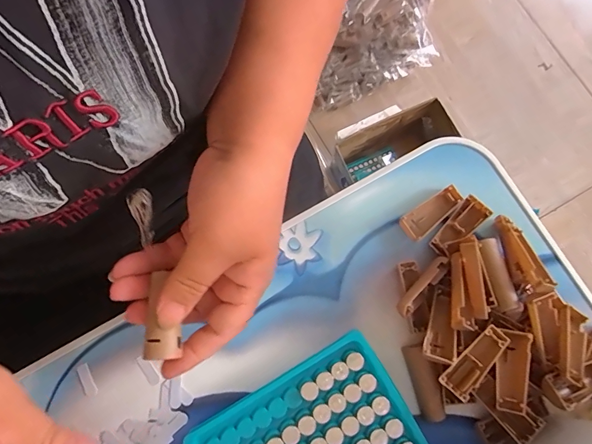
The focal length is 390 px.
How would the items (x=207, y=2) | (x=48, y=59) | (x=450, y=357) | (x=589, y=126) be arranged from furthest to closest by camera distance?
(x=589, y=126) > (x=450, y=357) > (x=207, y=2) > (x=48, y=59)

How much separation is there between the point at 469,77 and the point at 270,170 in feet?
2.86

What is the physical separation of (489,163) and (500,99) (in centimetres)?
70.7

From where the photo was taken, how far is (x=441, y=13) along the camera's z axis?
932 mm

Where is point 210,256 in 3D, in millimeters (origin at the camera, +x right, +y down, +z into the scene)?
(-46, 18, 209)

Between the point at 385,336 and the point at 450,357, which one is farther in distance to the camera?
the point at 385,336

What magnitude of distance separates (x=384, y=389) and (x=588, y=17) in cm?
124.6

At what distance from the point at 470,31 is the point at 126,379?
1.02 metres

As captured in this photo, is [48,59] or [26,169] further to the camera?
[26,169]

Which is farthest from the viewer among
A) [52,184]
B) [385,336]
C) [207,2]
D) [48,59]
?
[385,336]

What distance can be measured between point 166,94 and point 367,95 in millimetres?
744

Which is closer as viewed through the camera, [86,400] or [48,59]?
[48,59]

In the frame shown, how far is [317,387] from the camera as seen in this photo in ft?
0.82

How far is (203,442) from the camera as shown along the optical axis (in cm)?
24.9

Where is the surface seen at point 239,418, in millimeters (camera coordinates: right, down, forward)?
(-36, 127, 253)

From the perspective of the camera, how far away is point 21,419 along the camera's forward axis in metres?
0.21

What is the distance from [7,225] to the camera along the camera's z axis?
24.0 centimetres

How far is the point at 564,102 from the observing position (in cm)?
87.7

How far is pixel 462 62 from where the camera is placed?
36.55 inches

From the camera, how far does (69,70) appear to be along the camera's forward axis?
0.17 meters

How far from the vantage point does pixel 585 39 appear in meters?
0.96

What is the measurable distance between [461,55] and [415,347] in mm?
882

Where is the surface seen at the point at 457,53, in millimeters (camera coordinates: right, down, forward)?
(386, -404, 932)
